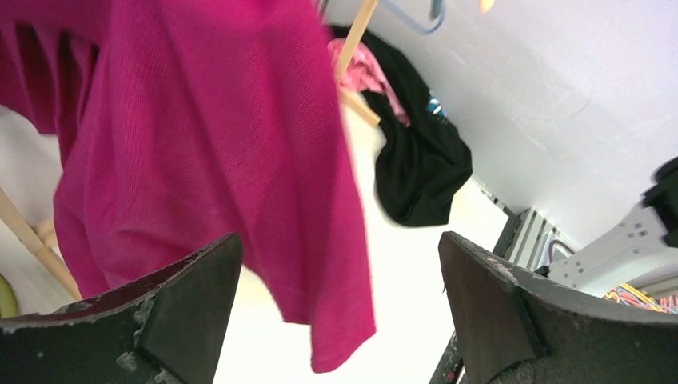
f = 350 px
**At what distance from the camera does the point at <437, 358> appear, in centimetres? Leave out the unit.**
53.6

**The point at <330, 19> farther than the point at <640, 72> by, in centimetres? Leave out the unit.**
29.8

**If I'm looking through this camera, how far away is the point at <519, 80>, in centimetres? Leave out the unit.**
70.9

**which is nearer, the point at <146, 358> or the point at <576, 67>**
point at <146, 358>

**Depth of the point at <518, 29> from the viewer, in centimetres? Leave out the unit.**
66.2

